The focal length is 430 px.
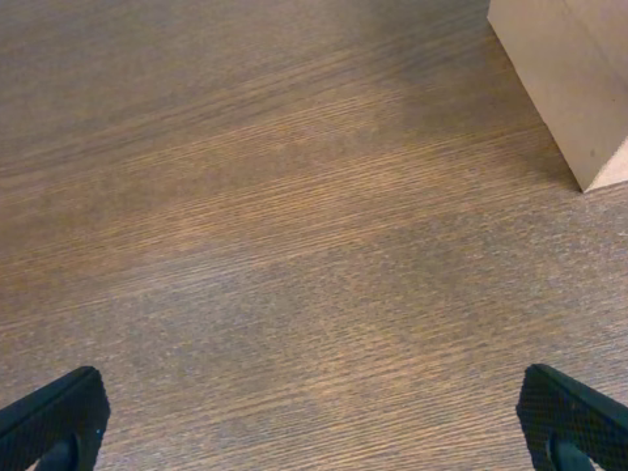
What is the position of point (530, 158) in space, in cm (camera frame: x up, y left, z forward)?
(4.0, -11.4, 22.2)

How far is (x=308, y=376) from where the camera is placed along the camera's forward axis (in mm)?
197

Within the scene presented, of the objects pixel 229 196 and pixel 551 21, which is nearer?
pixel 551 21

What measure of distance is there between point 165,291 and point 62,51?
0.778 ft

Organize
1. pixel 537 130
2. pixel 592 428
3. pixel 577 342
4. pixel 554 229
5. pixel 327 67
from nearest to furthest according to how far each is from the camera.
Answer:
pixel 592 428, pixel 577 342, pixel 554 229, pixel 537 130, pixel 327 67

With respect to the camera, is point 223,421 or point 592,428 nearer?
point 592,428

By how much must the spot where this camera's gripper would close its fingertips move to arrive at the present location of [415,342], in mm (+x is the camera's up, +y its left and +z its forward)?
(-15, -46, 99)

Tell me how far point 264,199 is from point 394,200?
72 millimetres

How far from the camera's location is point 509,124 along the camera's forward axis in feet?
0.764

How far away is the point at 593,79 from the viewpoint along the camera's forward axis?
176 millimetres

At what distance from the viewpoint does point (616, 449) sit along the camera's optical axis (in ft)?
0.216

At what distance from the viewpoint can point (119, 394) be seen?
0.210 m

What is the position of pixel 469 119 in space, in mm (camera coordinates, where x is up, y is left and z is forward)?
(66, -88, 239)

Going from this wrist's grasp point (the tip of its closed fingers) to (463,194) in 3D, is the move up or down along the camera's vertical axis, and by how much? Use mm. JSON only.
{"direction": "up", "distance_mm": 55}

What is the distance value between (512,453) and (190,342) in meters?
0.154

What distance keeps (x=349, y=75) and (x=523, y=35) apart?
0.100 m

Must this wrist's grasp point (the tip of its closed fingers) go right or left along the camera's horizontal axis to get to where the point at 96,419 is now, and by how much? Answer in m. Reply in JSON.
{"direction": "left", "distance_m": 0.047}

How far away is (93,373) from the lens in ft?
0.297

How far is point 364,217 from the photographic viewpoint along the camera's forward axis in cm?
22.6

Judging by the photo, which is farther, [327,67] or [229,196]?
[327,67]

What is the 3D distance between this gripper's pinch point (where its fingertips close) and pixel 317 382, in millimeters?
106

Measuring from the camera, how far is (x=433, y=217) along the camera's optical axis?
0.218 metres

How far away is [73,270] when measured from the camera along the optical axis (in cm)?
24.6

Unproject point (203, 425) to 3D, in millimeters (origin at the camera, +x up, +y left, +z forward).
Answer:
(-88, 51, 197)

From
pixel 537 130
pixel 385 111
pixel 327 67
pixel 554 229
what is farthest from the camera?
pixel 327 67

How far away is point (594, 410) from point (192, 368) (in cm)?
17.8

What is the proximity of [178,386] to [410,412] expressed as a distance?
0.361 ft
